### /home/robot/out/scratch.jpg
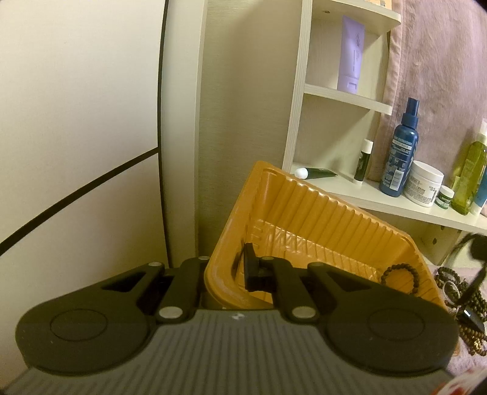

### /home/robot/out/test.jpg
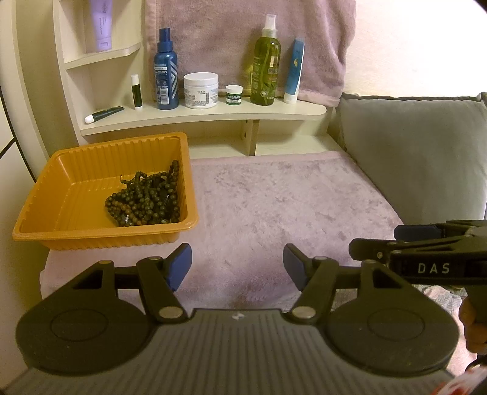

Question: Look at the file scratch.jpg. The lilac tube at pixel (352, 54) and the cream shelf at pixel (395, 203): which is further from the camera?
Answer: That would be the cream shelf.

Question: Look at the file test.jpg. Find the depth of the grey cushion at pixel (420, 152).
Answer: 30.6 cm.

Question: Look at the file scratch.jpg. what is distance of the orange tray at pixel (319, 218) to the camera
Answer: The orange tray at pixel (319, 218) sits about 26.7 cm away.

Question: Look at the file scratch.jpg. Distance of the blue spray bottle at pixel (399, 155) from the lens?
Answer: It's roughly 26.3 cm from the lens.

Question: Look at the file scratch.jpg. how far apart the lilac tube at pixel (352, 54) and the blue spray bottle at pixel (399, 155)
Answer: Just about 15.5 cm.

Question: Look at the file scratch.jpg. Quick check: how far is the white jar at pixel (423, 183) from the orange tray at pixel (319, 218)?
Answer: Straight line: 18.6 cm.

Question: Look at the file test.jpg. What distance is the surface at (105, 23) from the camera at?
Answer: Around 24.2 cm.

